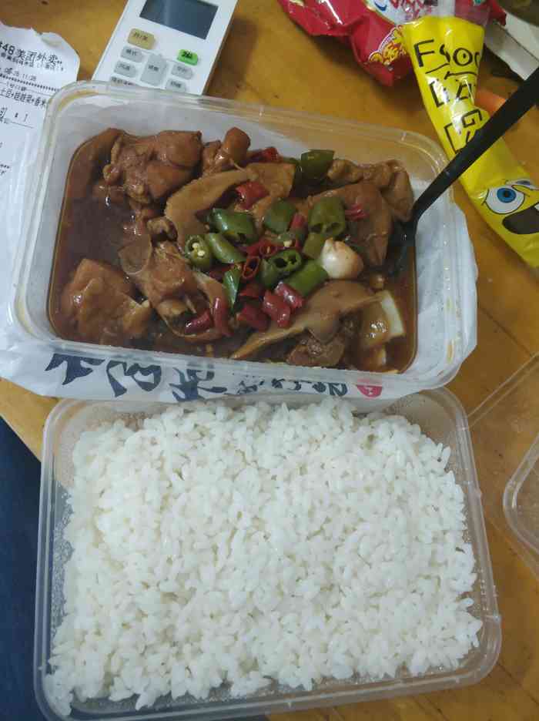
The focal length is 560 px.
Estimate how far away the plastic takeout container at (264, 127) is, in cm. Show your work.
Endpoints: (20, 265), (476, 265)
Physical span ≈ 20.5 cm
Span in pixels = 476 - 20 = 456 px
Depth = focal length · physical span / span in pixels = 560 · 20.5 / 456 = 25.2 cm
